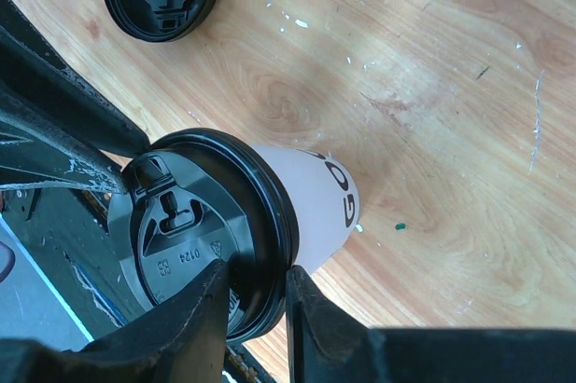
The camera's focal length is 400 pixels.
The black lid at pixel x=157, y=20 — how far ahead of the fingertips along the approach axis, in centimetres?
Answer: 20.4 cm
Does the ray from the fingers go within 3 cm of the black lid at pixel x=157, y=20?
Answer: no
